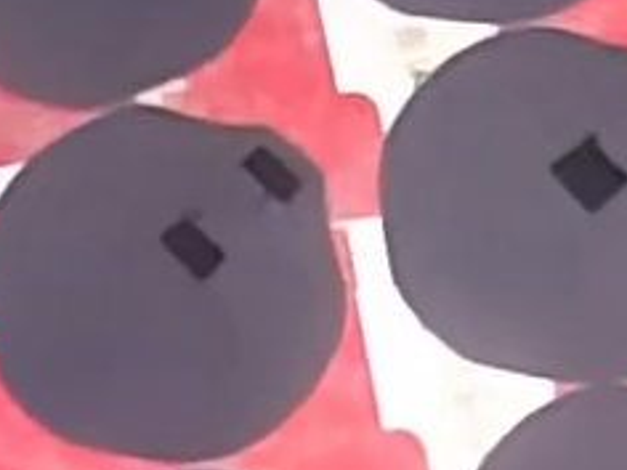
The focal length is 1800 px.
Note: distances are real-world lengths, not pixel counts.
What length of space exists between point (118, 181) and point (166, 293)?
5.2cm

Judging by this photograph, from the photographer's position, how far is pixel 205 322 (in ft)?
2.426

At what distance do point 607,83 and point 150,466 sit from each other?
24.9 cm

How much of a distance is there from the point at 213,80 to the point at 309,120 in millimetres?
46

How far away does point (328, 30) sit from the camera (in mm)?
776

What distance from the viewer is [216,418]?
2.395 feet

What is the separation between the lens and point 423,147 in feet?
2.468

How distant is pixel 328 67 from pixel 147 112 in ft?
0.260

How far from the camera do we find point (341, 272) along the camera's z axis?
745mm

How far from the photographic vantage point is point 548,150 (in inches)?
29.70

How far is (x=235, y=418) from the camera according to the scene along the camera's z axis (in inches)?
28.72

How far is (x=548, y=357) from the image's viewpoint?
73.7cm

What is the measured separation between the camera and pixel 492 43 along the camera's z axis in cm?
76.8

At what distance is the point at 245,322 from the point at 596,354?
14.4 centimetres

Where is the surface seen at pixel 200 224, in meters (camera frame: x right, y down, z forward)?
(-0.047, -0.004, 0.746)

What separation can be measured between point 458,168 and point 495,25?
0.067 m

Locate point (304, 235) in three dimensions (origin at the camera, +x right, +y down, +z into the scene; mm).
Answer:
(-4, 0, 744)

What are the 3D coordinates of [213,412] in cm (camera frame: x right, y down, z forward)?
(-4.1, 7.3, 73.1)
